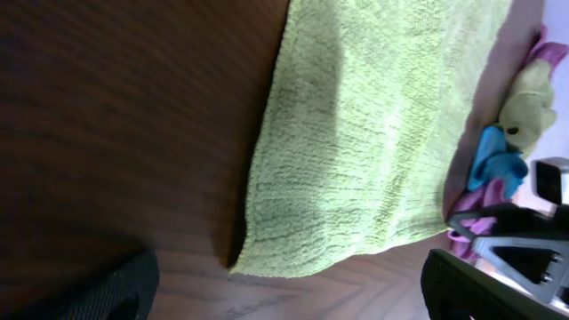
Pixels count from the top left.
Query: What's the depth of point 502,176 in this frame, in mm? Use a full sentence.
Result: The distance from the camera to point 502,176 is 499 mm.
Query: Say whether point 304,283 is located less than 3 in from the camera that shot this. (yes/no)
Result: no
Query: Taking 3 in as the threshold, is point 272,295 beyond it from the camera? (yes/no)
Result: yes
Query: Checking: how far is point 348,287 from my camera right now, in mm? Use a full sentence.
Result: Relative to the camera, point 348,287 sits at a depth of 231 mm.
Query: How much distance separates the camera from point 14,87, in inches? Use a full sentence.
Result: Seen from the camera, point 14,87 lies at a depth of 2.4 in.
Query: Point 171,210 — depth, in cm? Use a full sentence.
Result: The distance between the lens and point 171,210 is 9.7 cm.
